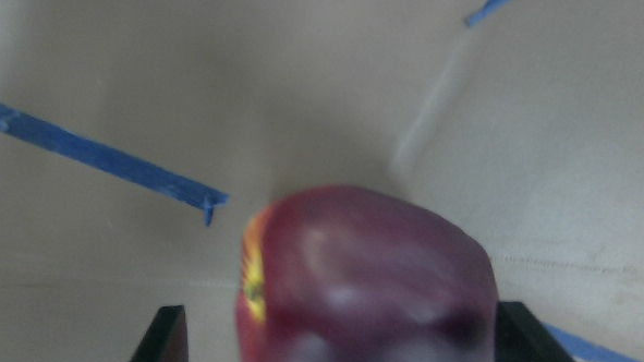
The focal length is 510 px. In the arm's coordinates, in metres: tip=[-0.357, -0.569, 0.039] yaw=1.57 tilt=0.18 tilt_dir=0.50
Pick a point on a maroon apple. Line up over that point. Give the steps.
Maroon apple: at (366, 294)
Spot straight below the gripper: (337, 314)
Offset right in the image ≈ 0.008 m
Offset up in the image ≈ 0.010 m
Image right, in the arm's axes = (cos(yaw), sin(yaw)) = (cos(1.57), sin(1.57)) = (0.001, 1.000)
Image up, in the arm's axes = (-sin(yaw), cos(yaw)) = (-1.000, 0.001)
Move = offset right * image right + offset up * image up = 0.008 * (0.001, 1.000) + 0.010 * (-1.000, 0.001) = (-0.010, 0.008) m
Target = tip + move = (-0.357, -0.569) + (-0.010, 0.008) = (-0.367, -0.561) m
Length of the move = sqrt((-0.010)^2 + 0.008^2) = 0.013 m
Lined up to begin with (within 0.02 m)? 0.013 < 0.02, so yes
